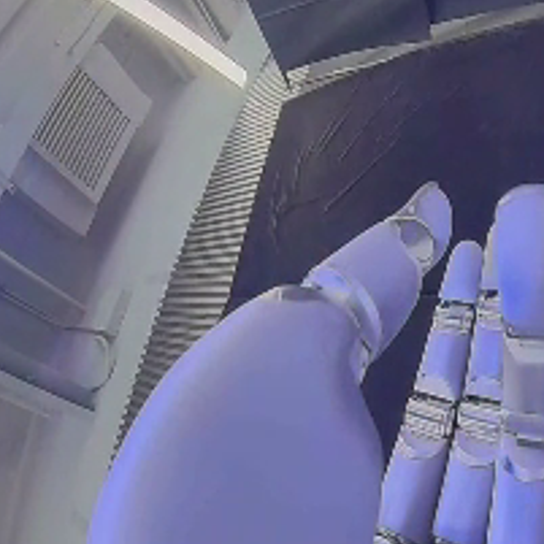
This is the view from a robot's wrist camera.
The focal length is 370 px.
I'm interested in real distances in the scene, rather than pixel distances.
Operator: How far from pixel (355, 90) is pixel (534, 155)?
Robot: Just about 2.3 feet.
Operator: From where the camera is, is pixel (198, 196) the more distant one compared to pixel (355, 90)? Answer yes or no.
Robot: Yes.
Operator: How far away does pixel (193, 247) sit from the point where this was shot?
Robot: About 4.9 feet from the camera.
